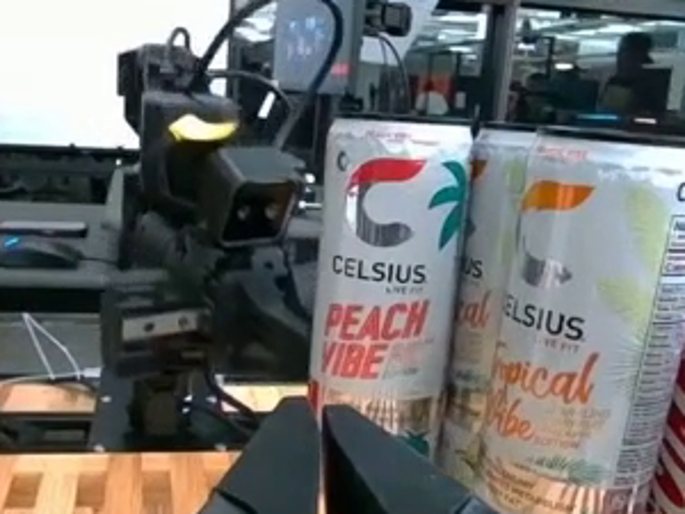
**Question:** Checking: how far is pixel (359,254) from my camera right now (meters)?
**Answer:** ~0.29 meters

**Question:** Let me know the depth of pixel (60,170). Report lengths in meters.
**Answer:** ~3.41 meters

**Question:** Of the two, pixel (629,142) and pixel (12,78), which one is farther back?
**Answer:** pixel (12,78)

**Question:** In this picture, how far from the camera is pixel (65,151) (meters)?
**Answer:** ~3.42 meters

